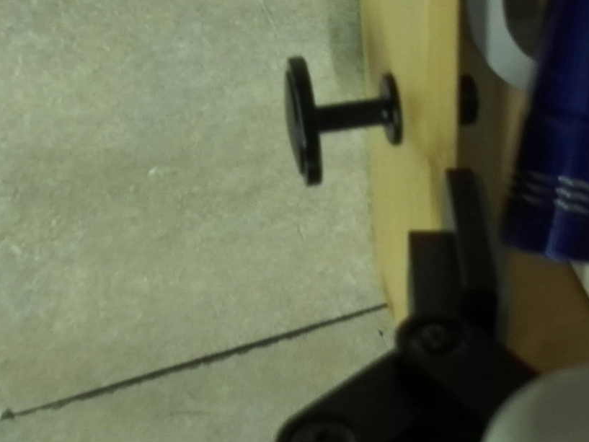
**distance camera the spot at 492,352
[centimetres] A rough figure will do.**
Approximately 10 centimetres

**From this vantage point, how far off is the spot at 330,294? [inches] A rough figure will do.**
Approximately 10 inches

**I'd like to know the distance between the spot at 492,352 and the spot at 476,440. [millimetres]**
Approximately 13 millimetres

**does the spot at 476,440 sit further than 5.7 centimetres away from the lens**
Yes

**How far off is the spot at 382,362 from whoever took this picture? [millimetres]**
Approximately 111 millimetres

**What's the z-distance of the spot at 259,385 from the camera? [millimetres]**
Approximately 273 millimetres

